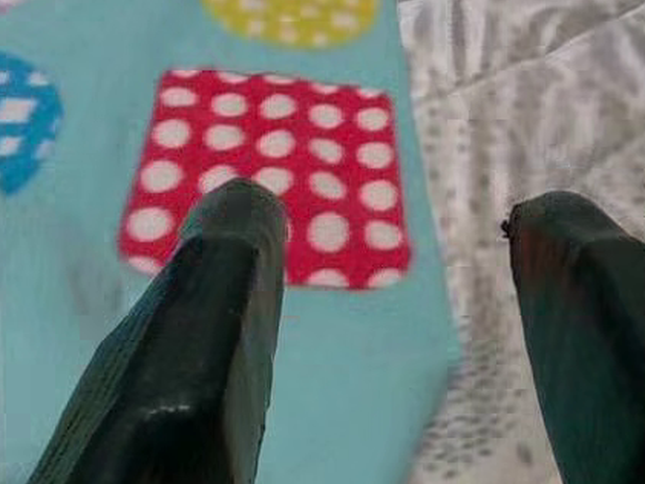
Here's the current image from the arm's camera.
Estimate depth: the spot at [155, 164]. A rough figure will do. Say it as you would aloud.
Thirty-two centimetres
Distance of the spot at [256, 198] from the lens? A rough figure will do. Say it as you would aloud.
Nine centimetres
How far is the spot at [501, 472] from where the picture was taken? A rough figure will do. Say it as you would aloud.
Twenty-five centimetres
So how far away from us is the spot at [115, 302] in this picture? A rough figure will do. Say it as you would aloud.
Twenty-six centimetres
For this image, is the spot at [143, 137] less than 20 centimetres away from the camera?
No
